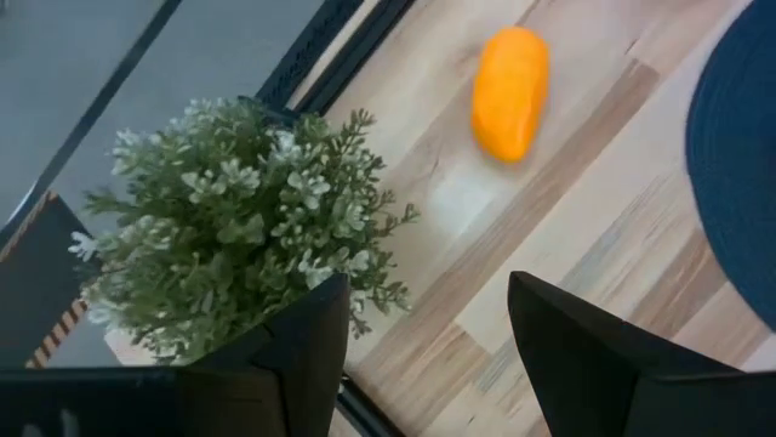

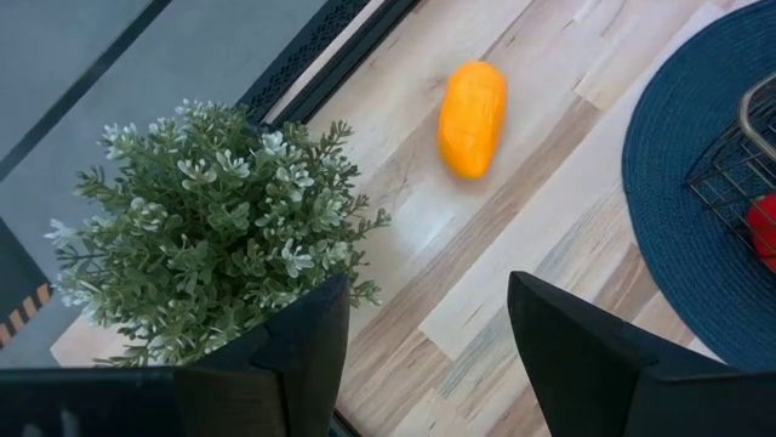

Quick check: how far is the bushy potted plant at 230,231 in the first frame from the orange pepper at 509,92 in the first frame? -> around 232 millimetres
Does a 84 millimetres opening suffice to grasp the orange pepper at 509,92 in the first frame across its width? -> yes
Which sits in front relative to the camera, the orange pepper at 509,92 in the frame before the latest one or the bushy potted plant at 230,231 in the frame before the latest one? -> the bushy potted plant
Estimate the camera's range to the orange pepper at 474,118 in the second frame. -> around 341 millimetres
